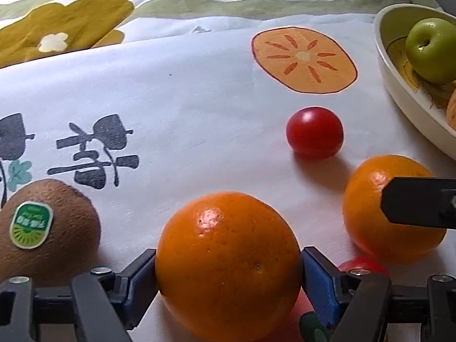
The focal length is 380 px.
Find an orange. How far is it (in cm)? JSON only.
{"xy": [228, 264], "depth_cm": 11.9}
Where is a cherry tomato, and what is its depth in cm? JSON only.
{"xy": [314, 130], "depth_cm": 20.9}
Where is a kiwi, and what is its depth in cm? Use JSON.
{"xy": [57, 254], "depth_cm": 14.0}
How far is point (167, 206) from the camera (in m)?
0.194
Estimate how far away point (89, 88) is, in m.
0.234
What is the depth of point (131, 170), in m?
0.203
